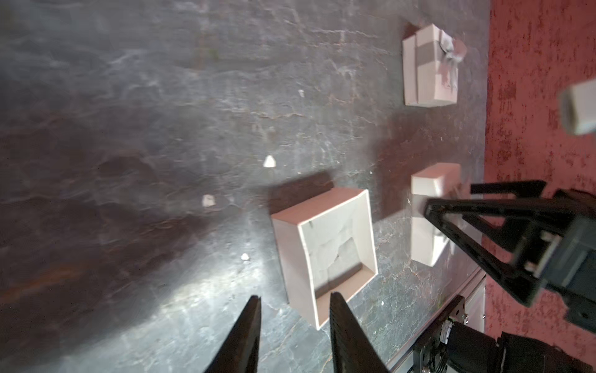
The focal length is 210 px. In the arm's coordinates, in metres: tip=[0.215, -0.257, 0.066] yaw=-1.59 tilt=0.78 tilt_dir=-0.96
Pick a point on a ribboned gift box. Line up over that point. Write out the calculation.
Ribboned gift box: at (429, 64)
Spot straight below the gripper: (241, 262)
Gap right in the picture ≈ 0.211 m
Gap up in the picture ≈ 0.170 m
Picture right, in the arm's axes = (cos(yaw), sin(yaw)) = (cos(-1.59), sin(-1.59)) = (-0.019, -1.000)
Picture up, in the arm's axes = (-sin(yaw), cos(yaw)) = (1.000, -0.019)
Move = gap right * picture right + gap up * picture up = 0.211 * (-0.019, -1.000) + 0.170 * (1.000, -0.019) = (0.166, -0.214) m
Target = tip + move = (0.215, -0.257) + (0.166, -0.214) = (0.381, -0.471) m
Length of the move = sqrt(0.166^2 + (-0.214)^2) = 0.271 m
Already lined up (within 0.02 m)? 0.271 >= 0.02, so no
